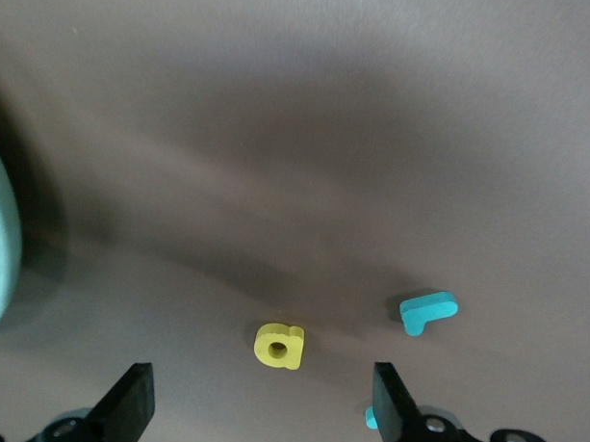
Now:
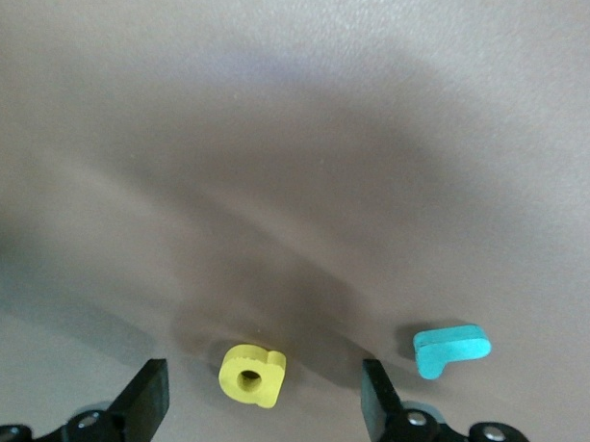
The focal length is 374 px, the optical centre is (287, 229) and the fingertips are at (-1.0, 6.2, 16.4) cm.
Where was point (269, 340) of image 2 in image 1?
[289, 317]
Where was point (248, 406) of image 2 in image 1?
[279, 369]
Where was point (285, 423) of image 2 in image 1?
[308, 378]
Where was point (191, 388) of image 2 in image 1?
[233, 360]
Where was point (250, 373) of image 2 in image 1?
[277, 344]
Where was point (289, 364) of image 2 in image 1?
[306, 334]
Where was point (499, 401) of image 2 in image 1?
[466, 345]
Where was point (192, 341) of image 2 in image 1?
[230, 324]
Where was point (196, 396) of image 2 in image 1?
[238, 365]
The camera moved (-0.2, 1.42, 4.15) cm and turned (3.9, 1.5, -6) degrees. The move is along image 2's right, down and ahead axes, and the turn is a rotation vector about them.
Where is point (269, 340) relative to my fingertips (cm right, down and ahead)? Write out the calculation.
Match in image 1: (289, 317)
Lens distortion: small
With the camera's turn undone = (289, 317) rotated by (-3.9, -1.5, 6) degrees = (268, 344)
Shift in y = 344 - 340 = 4 px, too small to triangulate
Estimated depth ≈ 14.6 cm
Right of the camera = (x - centre x) * depth / focal length = (269 - 287) * 14.6 / 374 = -0.7 cm
Down from the camera = (y - centre y) * depth / focal length = (340 - 229) * 14.6 / 374 = 4.3 cm
From the fingertips = (right, down, depth) - fingertips = (-0.7, 4.3, 14.6) - (-1.0, 6.2, 16.4) = (0.3, -1.9, -1.8) cm
Between the fingers? no
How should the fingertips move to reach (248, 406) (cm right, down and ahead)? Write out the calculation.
Match in image 1: (279, 369)
Lens distortion: small
With the camera's turn undone = (279, 369) rotated by (-3.9, -1.5, 6) degrees = (252, 397)
Shift in y = 397 - 406 = -9 px, too small to triangulate
Estimated depth ≈ 16.2 cm
Right of the camera = (x - centre x) * depth / focal length = (248 - 287) * 16.2 / 374 = -1.7 cm
Down from the camera = (y - centre y) * depth / focal length = (406 - 229) * 16.2 / 374 = 7.7 cm
From the fingertips = (right, down, depth) - fingertips = (-1.7, 7.7, 16.2) - (-1.0, 6.2, 16.4) = (-0.7, 1.5, -0.2) cm
Between the fingers? maybe
